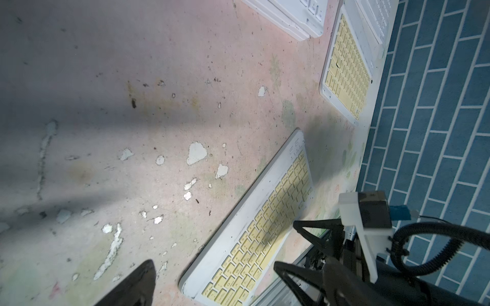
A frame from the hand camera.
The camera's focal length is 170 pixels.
What is the yellow-keyed keypad at (235, 278)'s position relative to the fingertips, in the tool frame in cm? A rough figure will do.
left 1, down 15 and forward 8
